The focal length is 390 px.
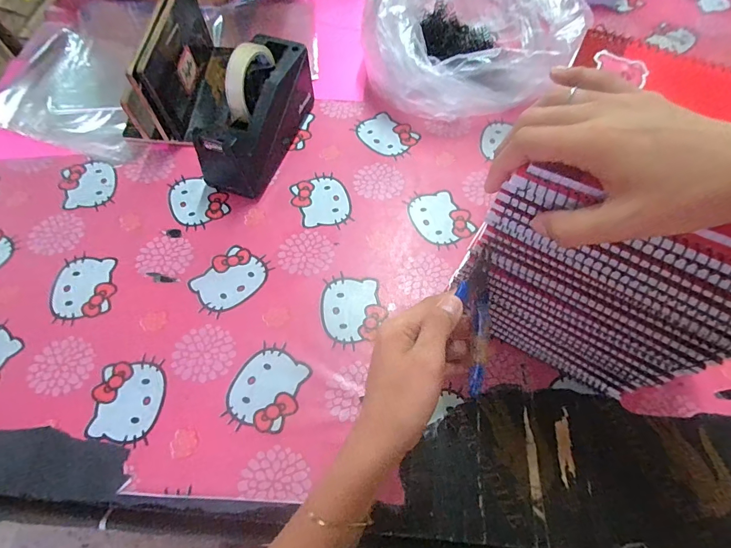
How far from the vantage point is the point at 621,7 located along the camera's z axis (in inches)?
28.14

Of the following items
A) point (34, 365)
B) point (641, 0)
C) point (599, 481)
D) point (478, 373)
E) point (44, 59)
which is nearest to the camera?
point (478, 373)

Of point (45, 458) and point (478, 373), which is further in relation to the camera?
point (45, 458)

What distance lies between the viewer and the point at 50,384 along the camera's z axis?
417 mm

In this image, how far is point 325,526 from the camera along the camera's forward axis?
0.278 meters

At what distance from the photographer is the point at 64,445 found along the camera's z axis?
0.392 m

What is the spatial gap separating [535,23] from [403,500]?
60.7 cm

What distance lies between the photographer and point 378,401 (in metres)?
0.277

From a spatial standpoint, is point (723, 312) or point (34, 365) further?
point (34, 365)

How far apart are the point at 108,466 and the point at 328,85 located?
580 mm

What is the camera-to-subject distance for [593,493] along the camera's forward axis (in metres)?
0.374

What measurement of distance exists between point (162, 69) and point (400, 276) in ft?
1.331

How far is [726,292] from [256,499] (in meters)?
0.400

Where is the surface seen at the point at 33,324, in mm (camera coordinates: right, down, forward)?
(-381, 58, 448)

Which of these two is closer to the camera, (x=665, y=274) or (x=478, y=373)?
(x=665, y=274)

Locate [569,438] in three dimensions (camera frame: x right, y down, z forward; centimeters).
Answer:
(20.6, 16.6, 39.6)

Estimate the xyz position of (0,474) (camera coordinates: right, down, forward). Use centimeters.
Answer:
(-36.3, 19.9, 38.9)

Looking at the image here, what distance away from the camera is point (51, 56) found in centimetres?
64.4

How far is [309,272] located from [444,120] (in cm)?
31.2

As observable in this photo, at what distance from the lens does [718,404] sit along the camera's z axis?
408 millimetres

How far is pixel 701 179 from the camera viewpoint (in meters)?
0.193

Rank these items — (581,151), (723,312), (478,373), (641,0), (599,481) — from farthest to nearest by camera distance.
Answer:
(641,0), (599,481), (478,373), (723,312), (581,151)

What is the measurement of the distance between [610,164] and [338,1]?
0.705 m
